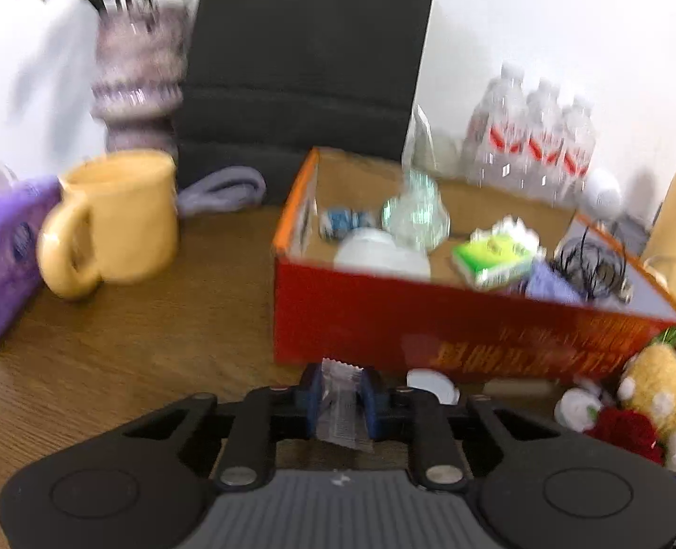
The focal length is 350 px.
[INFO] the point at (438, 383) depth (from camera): 18.1 cm.
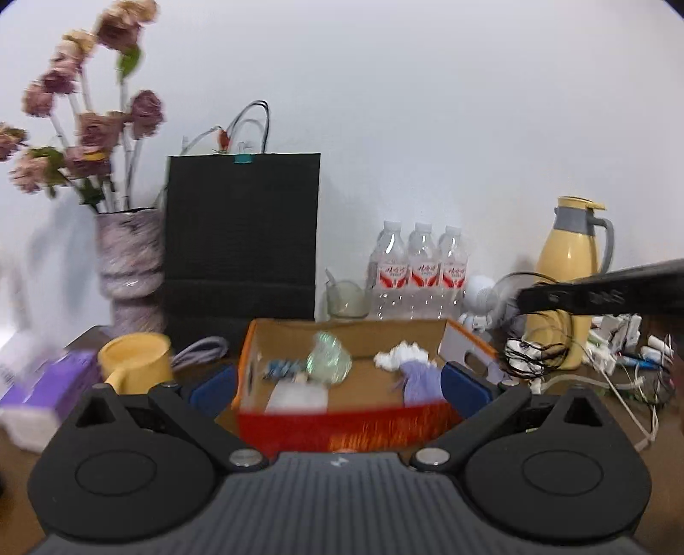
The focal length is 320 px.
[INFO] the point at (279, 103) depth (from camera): 51.2 cm.
